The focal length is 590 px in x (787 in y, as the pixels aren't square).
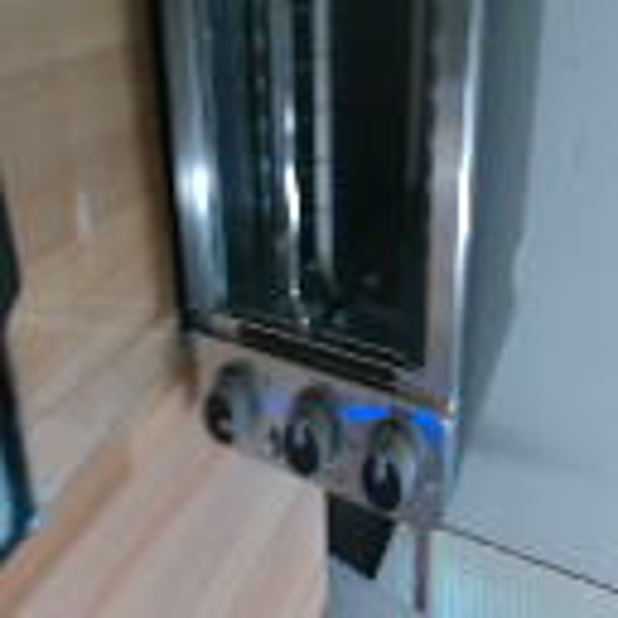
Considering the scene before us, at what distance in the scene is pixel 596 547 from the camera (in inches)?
46.50

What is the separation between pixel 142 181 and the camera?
41.1 centimetres

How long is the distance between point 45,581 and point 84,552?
3.0cm

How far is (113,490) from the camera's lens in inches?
16.03

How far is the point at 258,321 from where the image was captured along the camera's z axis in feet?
1.435

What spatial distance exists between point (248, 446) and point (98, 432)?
113mm

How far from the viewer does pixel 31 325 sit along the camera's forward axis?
0.343 metres

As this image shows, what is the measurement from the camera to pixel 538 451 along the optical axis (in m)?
1.173

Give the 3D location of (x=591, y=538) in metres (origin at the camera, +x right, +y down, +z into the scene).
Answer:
(0.552, 0.339, 1.179)

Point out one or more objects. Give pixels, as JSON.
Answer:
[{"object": "oven", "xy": [316, 195]}]

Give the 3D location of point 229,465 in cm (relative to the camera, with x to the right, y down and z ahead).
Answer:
(-7.3, 10.8, 54.1)

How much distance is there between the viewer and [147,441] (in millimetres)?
436

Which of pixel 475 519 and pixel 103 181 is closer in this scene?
pixel 103 181

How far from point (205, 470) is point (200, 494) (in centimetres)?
1.5

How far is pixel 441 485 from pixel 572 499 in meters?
0.913

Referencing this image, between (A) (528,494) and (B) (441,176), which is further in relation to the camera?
(A) (528,494)

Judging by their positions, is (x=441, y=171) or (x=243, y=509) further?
(x=243, y=509)

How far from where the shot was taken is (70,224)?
0.361m
